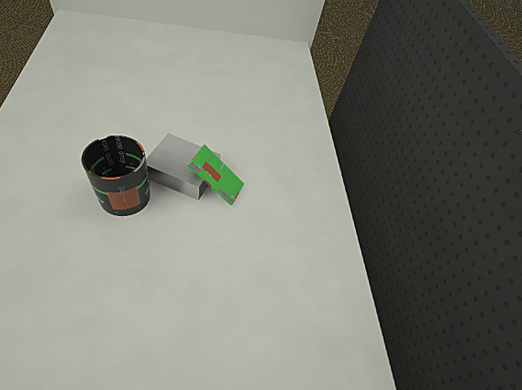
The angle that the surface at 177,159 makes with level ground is 0 deg.
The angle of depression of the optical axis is 53 deg.
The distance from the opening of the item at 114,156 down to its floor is 0.08 meters.
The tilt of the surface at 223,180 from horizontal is 36 deg.
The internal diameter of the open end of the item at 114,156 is 0.07 meters.
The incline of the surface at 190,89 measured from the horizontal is 0 deg.
